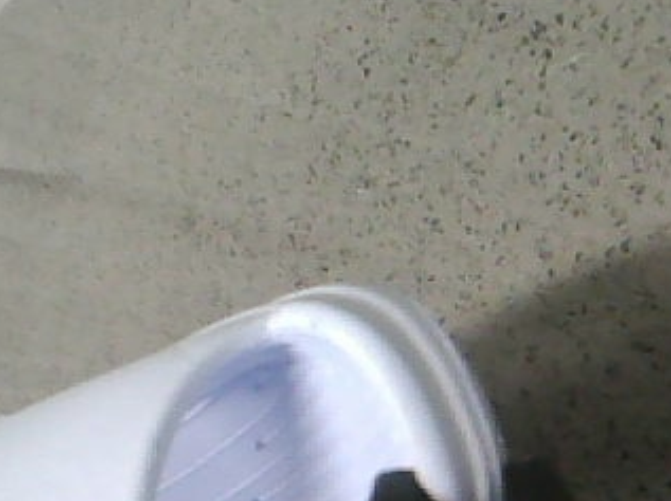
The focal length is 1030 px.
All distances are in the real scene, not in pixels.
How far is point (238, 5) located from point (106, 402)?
0.982ft

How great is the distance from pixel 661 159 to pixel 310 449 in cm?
11.7

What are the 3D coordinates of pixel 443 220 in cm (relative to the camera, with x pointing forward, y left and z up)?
(29.5, -3.1, 0.9)

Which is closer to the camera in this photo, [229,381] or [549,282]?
[229,381]

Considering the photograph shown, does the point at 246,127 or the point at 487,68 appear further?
the point at 246,127

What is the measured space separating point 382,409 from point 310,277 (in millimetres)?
216

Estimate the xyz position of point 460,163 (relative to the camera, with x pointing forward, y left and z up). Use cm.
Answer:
(29.4, -3.6, 2.5)

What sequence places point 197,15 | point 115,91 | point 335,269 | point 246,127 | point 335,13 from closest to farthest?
1. point 335,269
2. point 335,13
3. point 246,127
4. point 197,15
5. point 115,91

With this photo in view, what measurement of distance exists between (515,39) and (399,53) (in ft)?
0.18

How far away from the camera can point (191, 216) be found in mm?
428

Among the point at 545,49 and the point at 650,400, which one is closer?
the point at 650,400

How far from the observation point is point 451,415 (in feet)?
0.39

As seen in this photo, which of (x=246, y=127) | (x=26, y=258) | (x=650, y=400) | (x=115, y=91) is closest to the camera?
(x=650, y=400)

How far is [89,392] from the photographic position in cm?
16.7

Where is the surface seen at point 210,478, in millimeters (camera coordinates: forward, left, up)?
(174, 20, -37)

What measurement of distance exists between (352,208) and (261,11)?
0.390 ft

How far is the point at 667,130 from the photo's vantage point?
0.769 feet

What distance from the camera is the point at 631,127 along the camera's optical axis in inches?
9.58

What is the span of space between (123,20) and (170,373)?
40.6 centimetres

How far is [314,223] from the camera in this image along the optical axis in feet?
1.15

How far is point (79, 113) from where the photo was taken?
21.86 inches

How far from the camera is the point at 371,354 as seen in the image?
0.435 ft

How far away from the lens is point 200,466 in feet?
0.57
